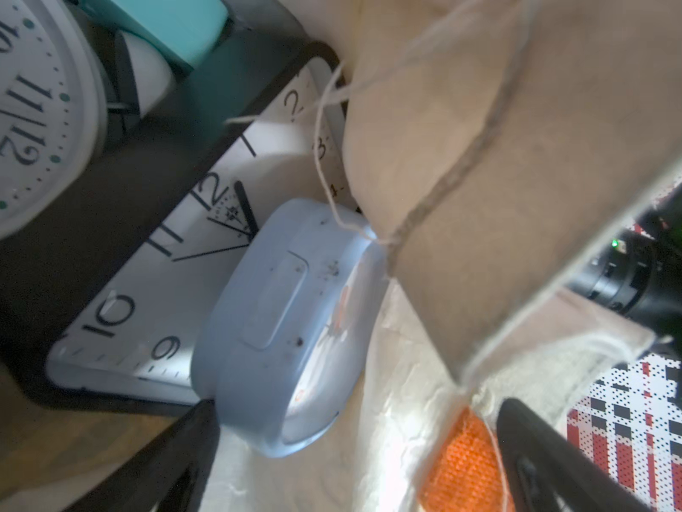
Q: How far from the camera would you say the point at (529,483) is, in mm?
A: 79 millimeters
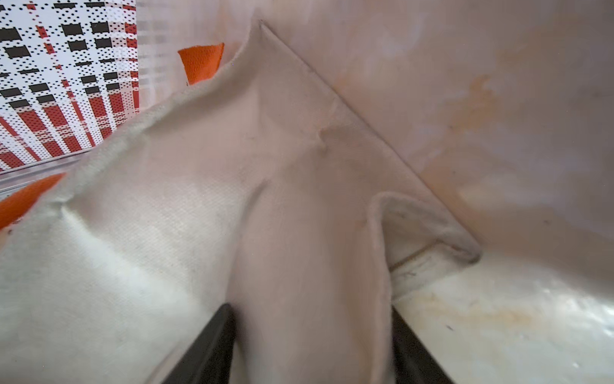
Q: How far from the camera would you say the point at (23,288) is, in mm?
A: 80 millimeters
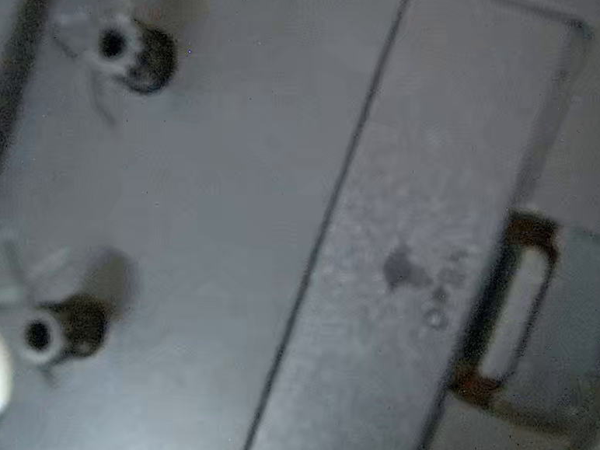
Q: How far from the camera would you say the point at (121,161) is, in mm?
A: 64 millimeters
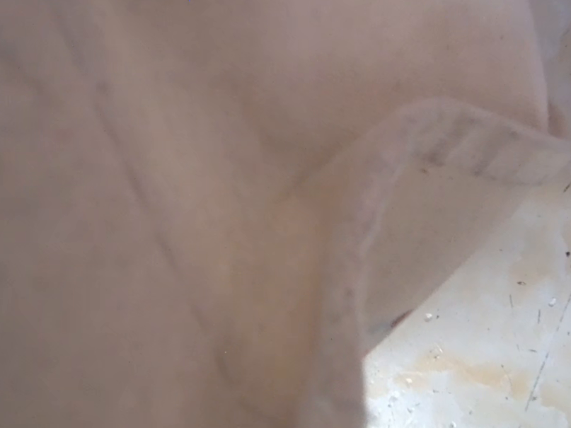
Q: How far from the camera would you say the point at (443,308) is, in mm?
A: 214 millimeters
